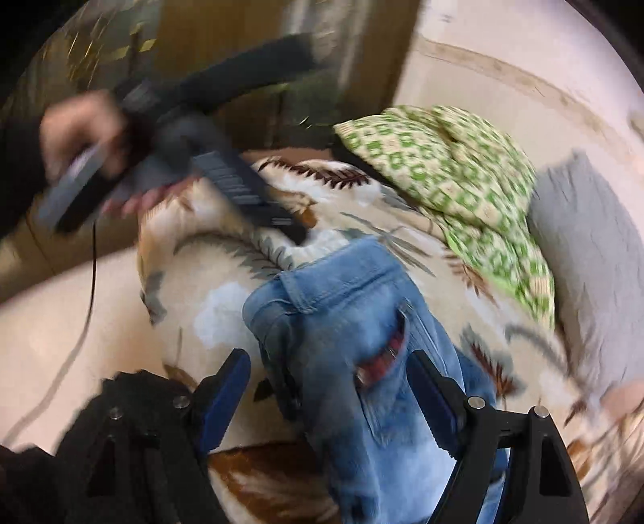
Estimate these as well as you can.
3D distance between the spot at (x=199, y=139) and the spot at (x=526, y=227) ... 0.645 metres
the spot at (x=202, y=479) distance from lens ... 0.041 metres
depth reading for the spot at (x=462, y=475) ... 0.042 metres
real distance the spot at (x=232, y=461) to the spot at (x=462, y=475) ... 0.207 metres
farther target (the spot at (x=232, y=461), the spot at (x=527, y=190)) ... the spot at (x=527, y=190)
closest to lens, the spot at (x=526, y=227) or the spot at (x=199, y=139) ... the spot at (x=199, y=139)
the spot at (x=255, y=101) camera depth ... 0.687 metres
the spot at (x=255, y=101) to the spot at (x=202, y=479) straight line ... 0.980 metres
